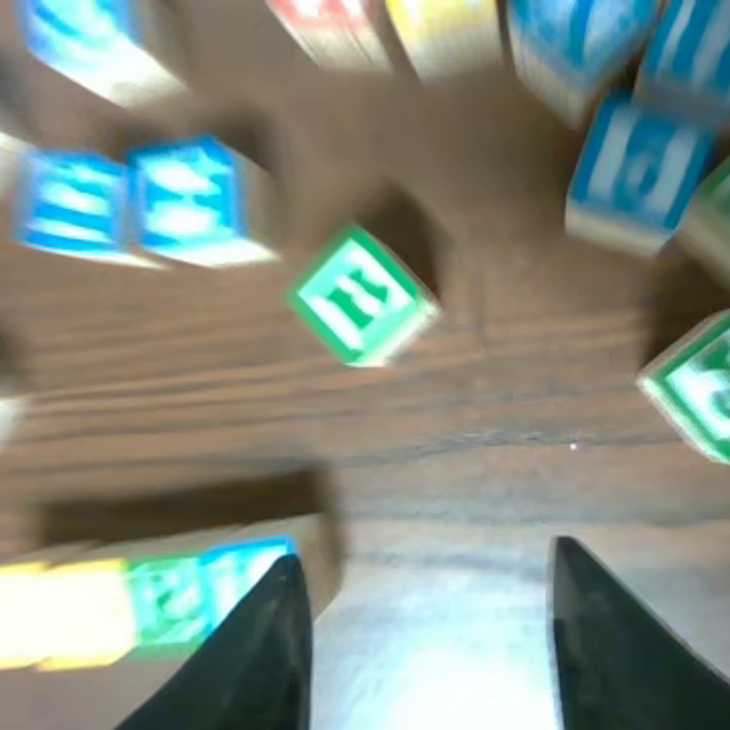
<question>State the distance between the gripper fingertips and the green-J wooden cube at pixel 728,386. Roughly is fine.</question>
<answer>11 cm</answer>
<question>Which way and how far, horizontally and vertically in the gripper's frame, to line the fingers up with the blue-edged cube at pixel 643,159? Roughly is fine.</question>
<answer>right: 6 cm / up: 5 cm</answer>
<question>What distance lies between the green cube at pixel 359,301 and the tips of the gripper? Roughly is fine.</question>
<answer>11 cm</answer>
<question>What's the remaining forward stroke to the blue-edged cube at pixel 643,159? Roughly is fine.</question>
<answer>11 cm</answer>
